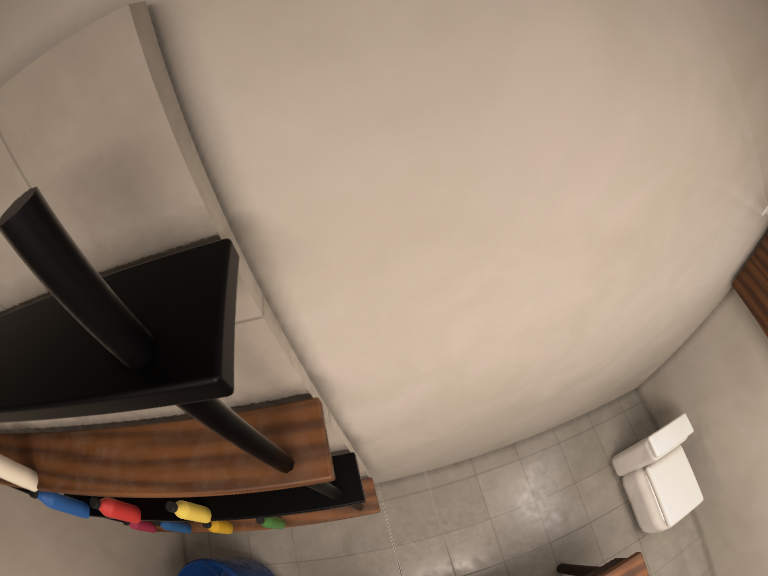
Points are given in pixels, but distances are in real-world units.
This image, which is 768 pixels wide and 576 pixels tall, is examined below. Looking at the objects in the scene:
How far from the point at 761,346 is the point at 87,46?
7.809 ft

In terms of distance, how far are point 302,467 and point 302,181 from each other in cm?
46.2

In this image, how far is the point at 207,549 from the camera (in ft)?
5.413

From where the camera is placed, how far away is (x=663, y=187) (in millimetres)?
533

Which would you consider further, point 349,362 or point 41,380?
point 349,362

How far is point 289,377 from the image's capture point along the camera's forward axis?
0.597m

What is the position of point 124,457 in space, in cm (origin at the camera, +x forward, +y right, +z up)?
(54.3, -54.9, -35.9)

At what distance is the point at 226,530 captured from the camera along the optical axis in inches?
45.49

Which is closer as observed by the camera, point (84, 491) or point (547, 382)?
point (84, 491)

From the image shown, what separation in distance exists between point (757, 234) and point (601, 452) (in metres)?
1.685

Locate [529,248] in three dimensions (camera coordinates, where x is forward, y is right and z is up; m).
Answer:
(0.578, 0.254, 0.069)

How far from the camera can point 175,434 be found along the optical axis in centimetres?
58.3

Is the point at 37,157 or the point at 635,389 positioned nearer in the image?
the point at 37,157

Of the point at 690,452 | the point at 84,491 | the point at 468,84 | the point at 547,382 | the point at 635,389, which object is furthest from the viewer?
the point at 635,389

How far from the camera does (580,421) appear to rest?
6.746ft

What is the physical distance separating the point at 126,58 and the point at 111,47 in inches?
0.72

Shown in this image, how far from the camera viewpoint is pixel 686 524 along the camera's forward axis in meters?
1.390

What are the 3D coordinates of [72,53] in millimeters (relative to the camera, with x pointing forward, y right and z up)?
(160, -255, 192)

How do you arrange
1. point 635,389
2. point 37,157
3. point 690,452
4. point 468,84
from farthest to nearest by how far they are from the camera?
point 635,389
point 690,452
point 468,84
point 37,157

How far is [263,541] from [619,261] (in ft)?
7.644

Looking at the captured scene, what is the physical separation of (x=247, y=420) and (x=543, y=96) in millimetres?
712

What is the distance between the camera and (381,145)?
37.8cm

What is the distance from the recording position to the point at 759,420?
101.2 cm
